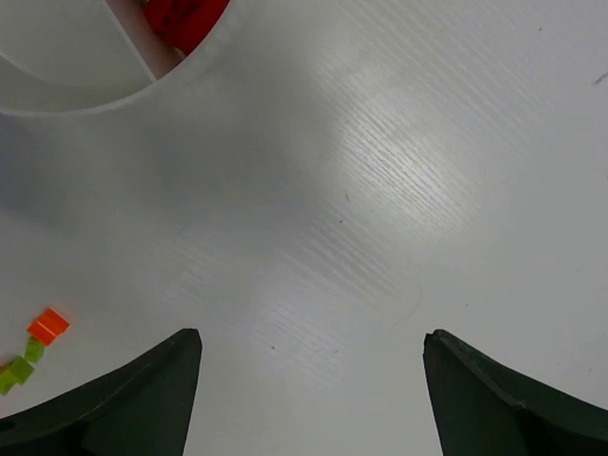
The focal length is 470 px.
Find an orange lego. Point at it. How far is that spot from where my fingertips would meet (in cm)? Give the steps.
Where the fingertips would meet: at (310, 338), depth ≈ 14.9 cm
Orange lego: at (50, 324), depth ≈ 27.7 cm
Forward = object depth − fingertip depth = 27.7 − 14.9 = 12.8 cm
Right of the fingertips ≈ -16.0 cm
Down from the fingertips ≈ 1.1 cm
Distance = √(forward² + right² + down²) = √(12.8² + (-16.0)² + 1.1²) = 20.5 cm
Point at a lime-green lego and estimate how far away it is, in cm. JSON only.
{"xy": [34, 348], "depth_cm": 27.8}
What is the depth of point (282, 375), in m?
0.309
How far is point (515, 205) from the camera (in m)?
0.275
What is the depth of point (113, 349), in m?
0.292
